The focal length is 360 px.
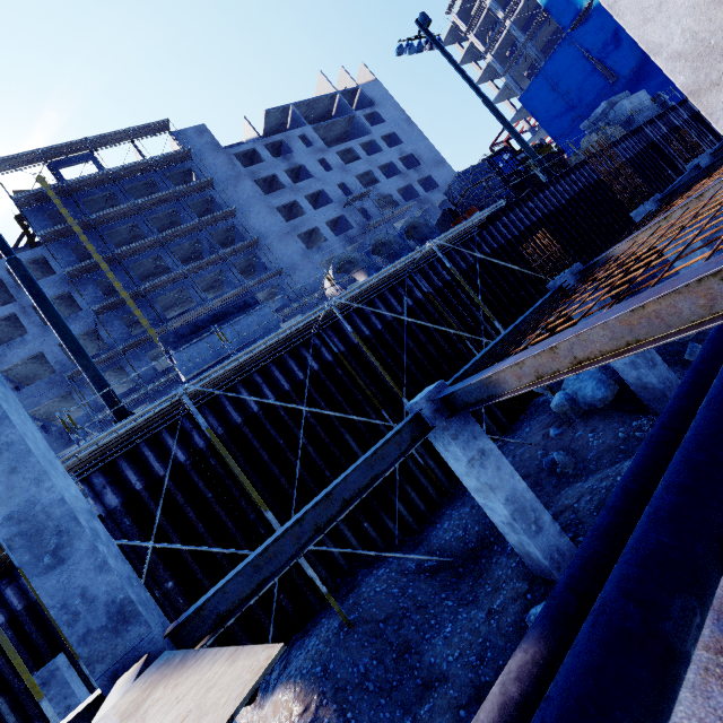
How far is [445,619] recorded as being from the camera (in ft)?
21.6

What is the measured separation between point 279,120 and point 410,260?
1859 inches

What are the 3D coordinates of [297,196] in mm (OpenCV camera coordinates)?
(-7371, -19114, 41750)

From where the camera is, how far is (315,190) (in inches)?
1688

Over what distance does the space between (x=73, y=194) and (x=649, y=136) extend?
149ft

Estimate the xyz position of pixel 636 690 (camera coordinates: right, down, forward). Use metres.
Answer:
(2.03, 2.43, 2.67)

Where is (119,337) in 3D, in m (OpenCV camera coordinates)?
(-20.73, -2.08, 30.92)

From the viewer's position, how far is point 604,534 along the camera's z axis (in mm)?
4840

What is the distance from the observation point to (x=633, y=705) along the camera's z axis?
8.60 ft

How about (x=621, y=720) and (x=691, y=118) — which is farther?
(x=691, y=118)

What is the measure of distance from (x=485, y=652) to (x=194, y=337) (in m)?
12.3

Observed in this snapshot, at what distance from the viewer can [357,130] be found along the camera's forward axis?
50812mm

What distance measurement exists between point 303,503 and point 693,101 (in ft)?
30.1

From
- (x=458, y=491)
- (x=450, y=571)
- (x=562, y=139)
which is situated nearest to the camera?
(x=450, y=571)

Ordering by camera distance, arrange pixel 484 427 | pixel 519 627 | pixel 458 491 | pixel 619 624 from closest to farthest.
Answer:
pixel 619 624
pixel 519 627
pixel 458 491
pixel 484 427

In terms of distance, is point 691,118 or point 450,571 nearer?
point 450,571

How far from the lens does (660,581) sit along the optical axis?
315 cm

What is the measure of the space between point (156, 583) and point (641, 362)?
11.5 metres

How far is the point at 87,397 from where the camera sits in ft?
94.4

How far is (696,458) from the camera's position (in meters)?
3.98

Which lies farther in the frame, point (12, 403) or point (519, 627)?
point (519, 627)

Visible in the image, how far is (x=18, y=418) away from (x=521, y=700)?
6.45m

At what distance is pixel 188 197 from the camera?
121 feet
